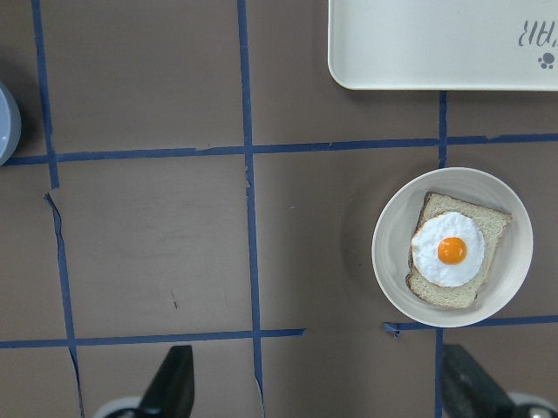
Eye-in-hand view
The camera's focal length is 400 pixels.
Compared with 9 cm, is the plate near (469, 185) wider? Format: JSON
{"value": true}
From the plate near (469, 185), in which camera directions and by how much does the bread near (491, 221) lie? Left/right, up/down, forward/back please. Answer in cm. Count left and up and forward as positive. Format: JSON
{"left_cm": -2.7, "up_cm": -4.5, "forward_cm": 0.0}
